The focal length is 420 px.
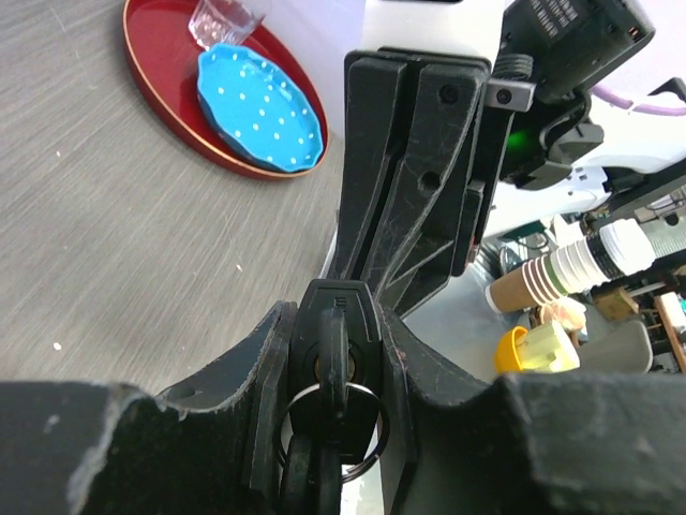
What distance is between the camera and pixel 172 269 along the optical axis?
0.399m

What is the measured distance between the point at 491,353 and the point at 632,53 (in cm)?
64.7

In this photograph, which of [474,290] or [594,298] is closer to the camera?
[474,290]

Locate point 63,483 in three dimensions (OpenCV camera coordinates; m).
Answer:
(-0.020, 0.016, 0.029)

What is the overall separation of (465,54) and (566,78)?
87 millimetres

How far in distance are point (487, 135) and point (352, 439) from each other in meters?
0.137

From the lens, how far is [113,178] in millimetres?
395

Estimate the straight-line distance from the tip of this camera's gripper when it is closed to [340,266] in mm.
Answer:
27

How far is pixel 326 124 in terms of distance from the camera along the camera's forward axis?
64.9 centimetres

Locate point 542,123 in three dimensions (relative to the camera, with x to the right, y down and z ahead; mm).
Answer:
(120, -82, 253)

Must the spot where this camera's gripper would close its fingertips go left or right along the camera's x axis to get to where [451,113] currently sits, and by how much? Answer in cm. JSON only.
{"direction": "right", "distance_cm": 4.3}

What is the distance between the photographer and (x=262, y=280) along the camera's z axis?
472mm

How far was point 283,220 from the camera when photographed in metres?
0.537

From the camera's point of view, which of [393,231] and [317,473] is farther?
[393,231]

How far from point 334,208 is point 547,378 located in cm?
59.4

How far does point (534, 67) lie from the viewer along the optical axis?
0.219m

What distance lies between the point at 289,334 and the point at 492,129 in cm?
12.5

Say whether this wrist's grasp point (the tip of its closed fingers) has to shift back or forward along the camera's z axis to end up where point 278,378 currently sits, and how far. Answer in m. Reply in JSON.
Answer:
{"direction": "back", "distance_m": 0.064}

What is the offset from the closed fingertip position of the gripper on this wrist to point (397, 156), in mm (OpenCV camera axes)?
(25, -60, 19)

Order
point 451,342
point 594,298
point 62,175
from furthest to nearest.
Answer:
point 594,298, point 451,342, point 62,175

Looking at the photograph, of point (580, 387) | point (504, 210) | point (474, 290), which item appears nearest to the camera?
point (580, 387)

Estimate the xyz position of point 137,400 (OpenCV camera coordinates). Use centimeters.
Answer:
(-1.6, 1.1, 3.3)

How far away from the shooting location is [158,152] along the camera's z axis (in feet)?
1.456

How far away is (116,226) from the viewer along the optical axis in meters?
0.378

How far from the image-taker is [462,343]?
2.348 feet

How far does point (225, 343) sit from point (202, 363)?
3.2 centimetres

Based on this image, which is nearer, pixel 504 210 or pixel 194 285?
pixel 194 285
